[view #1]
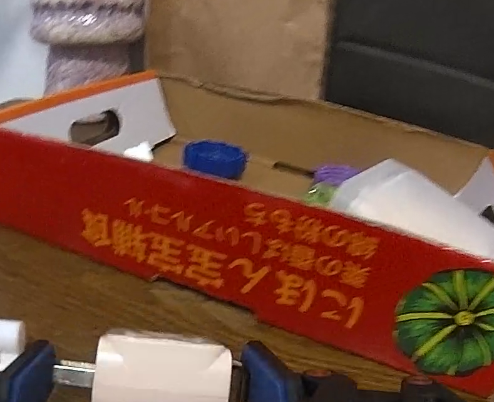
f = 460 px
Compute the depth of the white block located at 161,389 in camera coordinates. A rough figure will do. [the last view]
Roughly 12 cm.

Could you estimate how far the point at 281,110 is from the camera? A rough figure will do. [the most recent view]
That's 42 cm.

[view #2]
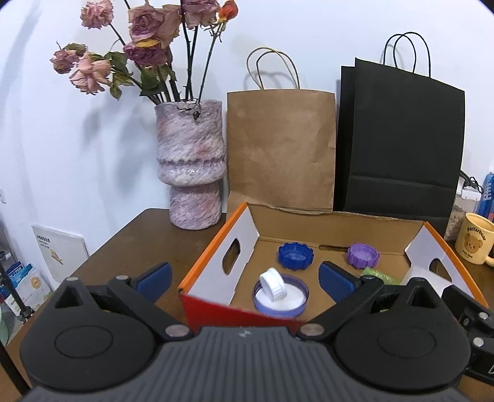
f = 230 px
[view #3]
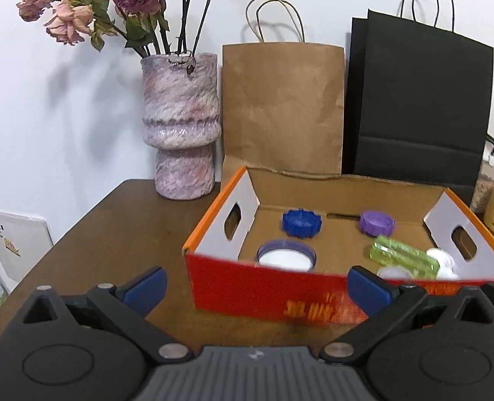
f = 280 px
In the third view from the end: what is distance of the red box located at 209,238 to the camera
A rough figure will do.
Looks like 22 cm.

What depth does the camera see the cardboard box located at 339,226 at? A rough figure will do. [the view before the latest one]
Somewhere near 36 cm.

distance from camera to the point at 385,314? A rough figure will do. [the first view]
Close to 20 cm.

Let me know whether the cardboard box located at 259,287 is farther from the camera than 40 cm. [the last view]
no

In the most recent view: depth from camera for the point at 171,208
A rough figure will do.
Its depth is about 45 cm.

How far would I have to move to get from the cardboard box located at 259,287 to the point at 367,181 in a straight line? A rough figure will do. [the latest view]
Roughly 26 cm in a straight line.

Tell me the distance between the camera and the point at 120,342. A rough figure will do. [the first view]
Its depth is about 12 cm.

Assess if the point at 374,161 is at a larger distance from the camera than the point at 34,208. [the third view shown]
no

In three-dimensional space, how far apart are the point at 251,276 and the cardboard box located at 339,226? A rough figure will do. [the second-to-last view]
Straight line: 17 cm.

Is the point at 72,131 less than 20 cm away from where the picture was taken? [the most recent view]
no

